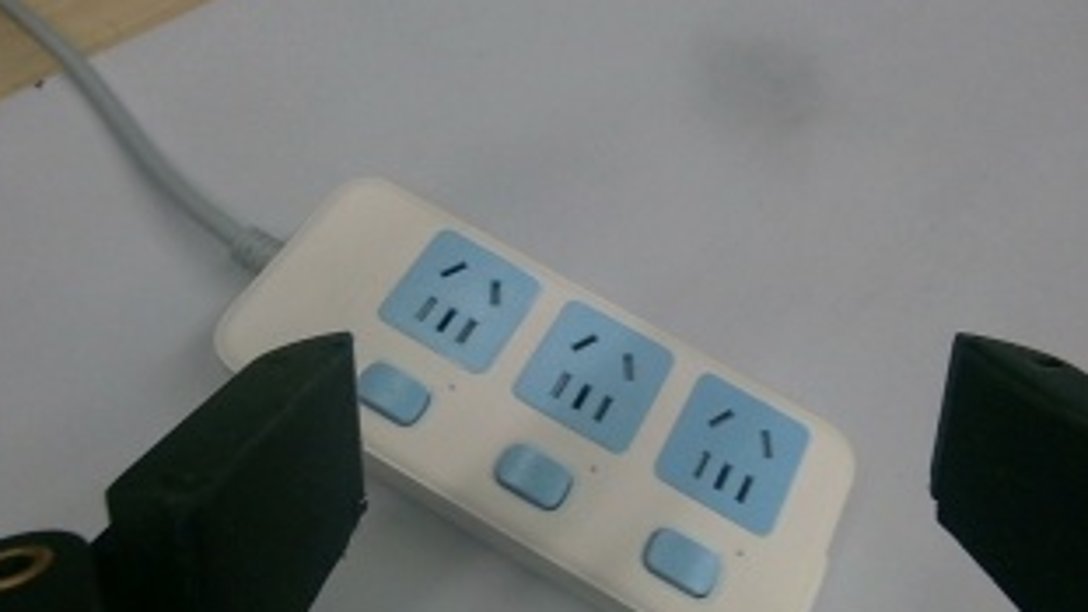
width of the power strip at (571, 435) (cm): 7.1
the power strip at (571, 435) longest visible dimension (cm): 16.4
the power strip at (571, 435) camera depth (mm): 195
